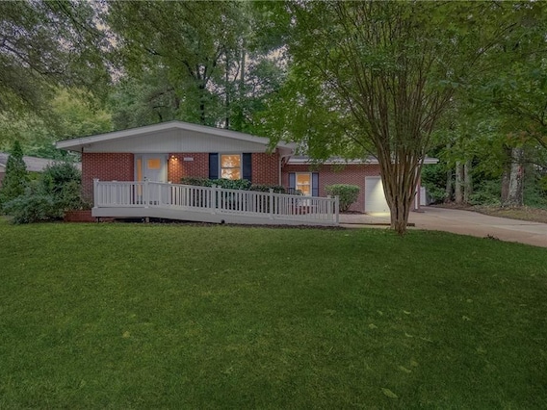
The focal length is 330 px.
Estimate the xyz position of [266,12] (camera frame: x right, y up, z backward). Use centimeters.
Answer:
(-17, 453, -769)

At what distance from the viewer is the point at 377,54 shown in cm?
613

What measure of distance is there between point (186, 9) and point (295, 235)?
5195 mm

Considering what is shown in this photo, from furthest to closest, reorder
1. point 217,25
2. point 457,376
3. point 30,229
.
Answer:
1. point 30,229
2. point 217,25
3. point 457,376

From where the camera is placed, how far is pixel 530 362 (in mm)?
2812

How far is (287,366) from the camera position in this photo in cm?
266

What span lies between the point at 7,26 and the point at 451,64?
9195 millimetres

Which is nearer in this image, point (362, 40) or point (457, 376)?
point (457, 376)

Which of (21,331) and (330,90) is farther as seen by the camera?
(330,90)

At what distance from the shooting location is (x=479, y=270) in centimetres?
528

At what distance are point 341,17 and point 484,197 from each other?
17163mm

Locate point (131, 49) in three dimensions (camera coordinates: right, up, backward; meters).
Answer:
(-2.93, 3.20, -6.67)

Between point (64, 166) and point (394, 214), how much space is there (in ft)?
35.6

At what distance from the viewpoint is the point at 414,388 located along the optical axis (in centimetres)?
245

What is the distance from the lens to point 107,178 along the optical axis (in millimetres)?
12874

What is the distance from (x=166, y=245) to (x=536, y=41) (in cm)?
695

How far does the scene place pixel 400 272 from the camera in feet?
16.6

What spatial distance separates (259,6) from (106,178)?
9.32 m

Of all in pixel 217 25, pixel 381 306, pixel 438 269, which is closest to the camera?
pixel 381 306

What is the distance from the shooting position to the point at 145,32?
248 inches

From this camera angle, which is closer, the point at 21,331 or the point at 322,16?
the point at 21,331

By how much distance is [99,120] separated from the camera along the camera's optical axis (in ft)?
93.4

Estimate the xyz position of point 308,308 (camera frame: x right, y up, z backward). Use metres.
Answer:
(0.40, -1.18, -3.72)
